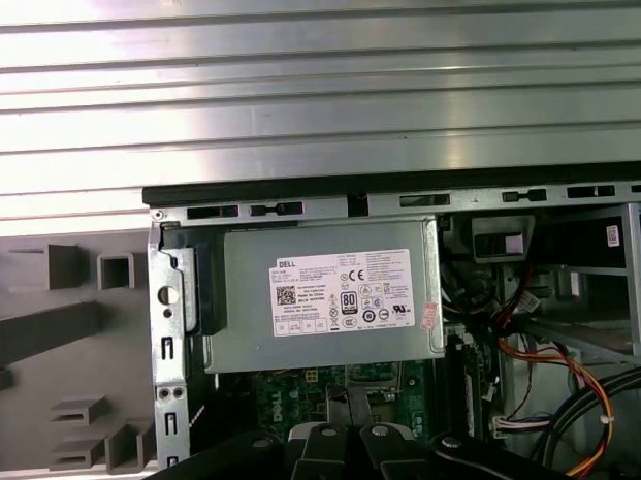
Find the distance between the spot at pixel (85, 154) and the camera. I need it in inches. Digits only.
15.1

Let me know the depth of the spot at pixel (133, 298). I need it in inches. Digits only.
14.7

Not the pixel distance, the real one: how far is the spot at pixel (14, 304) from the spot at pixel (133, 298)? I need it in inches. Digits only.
4.2

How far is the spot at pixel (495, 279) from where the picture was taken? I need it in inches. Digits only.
14.1

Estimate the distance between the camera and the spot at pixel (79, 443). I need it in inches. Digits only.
14.1

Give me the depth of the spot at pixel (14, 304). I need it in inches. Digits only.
14.6

